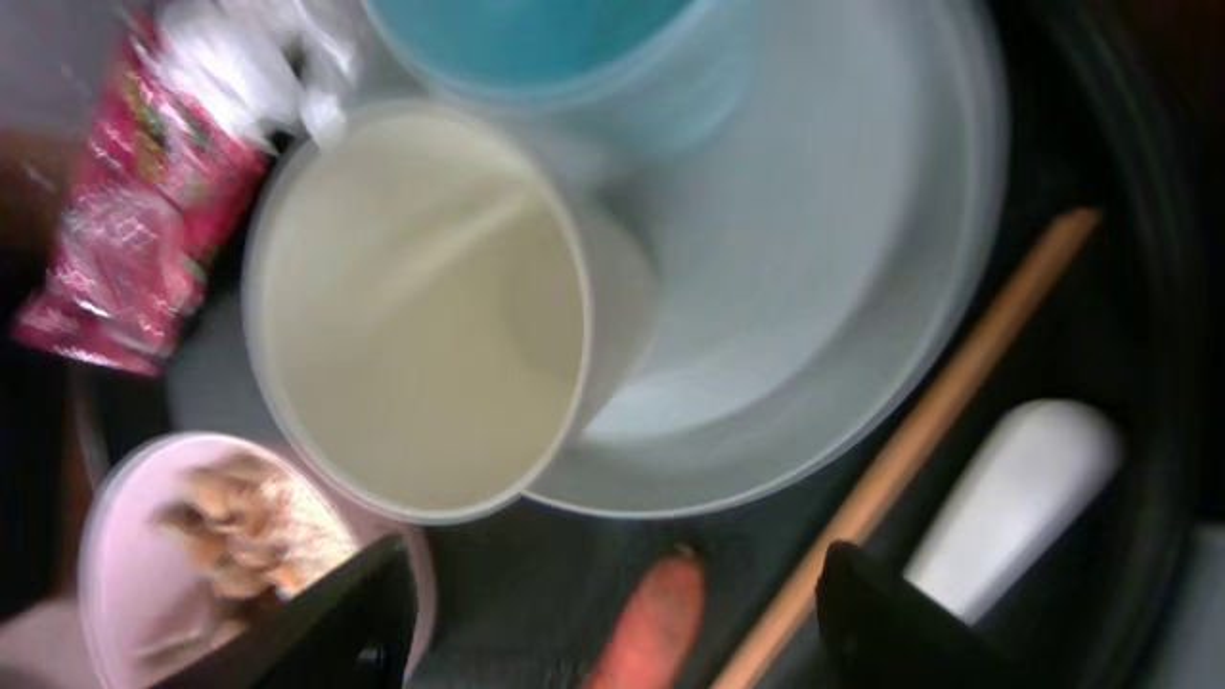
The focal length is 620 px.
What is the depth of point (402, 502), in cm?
11.8
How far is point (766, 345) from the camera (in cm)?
18.0
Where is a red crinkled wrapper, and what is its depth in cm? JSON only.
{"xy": [167, 173], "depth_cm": 21.8}
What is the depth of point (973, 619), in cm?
16.4
